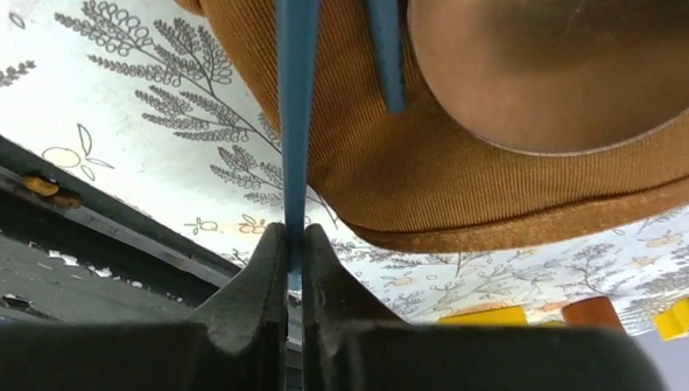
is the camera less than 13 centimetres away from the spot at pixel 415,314 no
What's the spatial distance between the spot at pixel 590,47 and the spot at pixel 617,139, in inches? ~0.7 inches
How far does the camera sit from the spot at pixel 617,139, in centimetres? ~8.8 centimetres
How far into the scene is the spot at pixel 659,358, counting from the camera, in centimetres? ~51.8 centimetres
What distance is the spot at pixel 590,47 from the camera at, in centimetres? ~7.8 centimetres
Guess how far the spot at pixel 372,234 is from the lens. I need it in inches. ~4.7 inches
